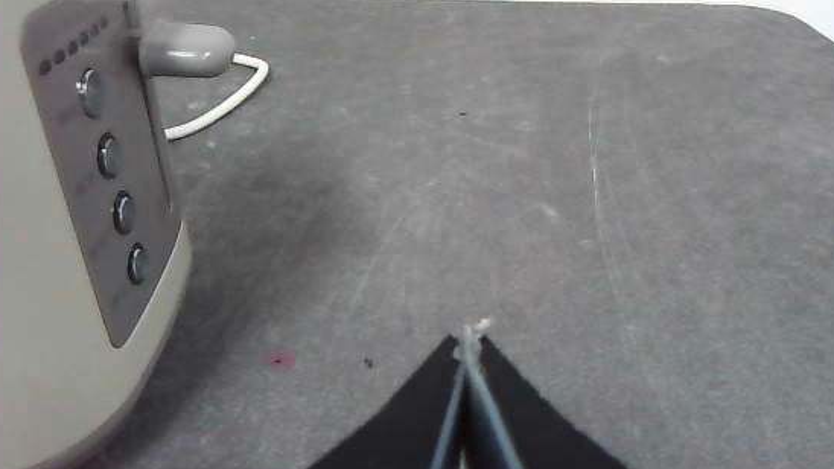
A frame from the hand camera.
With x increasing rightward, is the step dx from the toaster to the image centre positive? yes
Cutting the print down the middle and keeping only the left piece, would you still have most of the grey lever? yes
